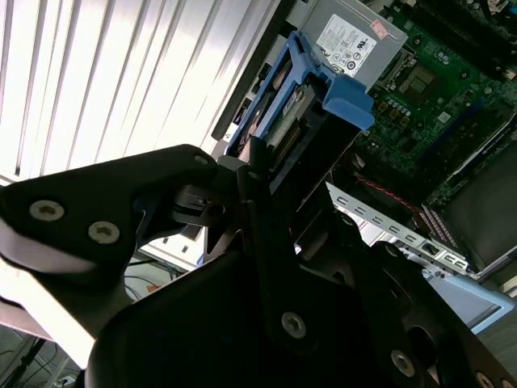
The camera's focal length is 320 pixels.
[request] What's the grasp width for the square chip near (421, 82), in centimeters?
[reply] 3.8 centimeters
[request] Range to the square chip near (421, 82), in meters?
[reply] 0.398 meters
